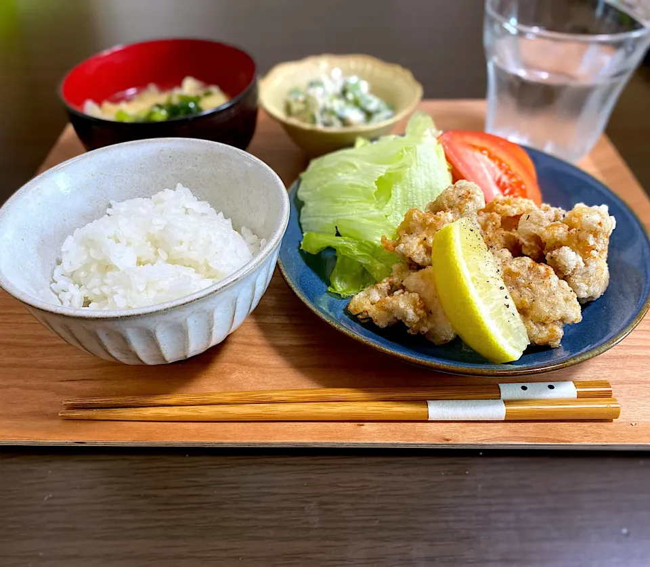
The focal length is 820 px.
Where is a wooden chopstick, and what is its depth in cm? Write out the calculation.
Pixel: (372, 410)
Endpoints: (59, 414), (619, 410)
Apparent size = √((619 - 59)² + (414 - 410)²) = 560 px
Real size ≈ 22.7 cm
Distance from the camera = focal length · real size / apparent size = 820 · 22.7 / 560 = 33.2 cm
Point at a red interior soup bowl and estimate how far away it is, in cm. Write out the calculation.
Pixel: (166, 76)
Endpoints: (60, 92), (256, 89)
Apparent size = √((256 - 60)² + (92 - 89)²) = 196 px
Real size ≈ 11.5 cm
Distance from the camera = focal length · real size / apparent size = 820 · 11.5 / 196 = 48.1 cm
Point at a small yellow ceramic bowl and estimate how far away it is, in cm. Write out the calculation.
Pixel: (349, 64)
Endpoints: (261, 103), (420, 91)
Apparent size = √((420 - 261)² + (103 - 91)²) = 159 px
Real size ≈ 9.6 cm
Distance from the camera = focal length · real size / apparent size = 820 · 9.6 / 159 = 49.5 cm
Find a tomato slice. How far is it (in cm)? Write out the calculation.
Pixel: (491, 164)
Endpoints: (439, 137), (541, 193)
Apparent size = √((541 - 439)² + (193 - 137)²) = 116 px
Real size ≈ 5.8 cm
Distance from the camera = focal length · real size / apparent size = 820 · 5.8 / 116 = 41.0 cm
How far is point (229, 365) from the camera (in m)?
0.35
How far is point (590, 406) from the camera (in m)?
0.33
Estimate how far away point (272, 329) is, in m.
0.37
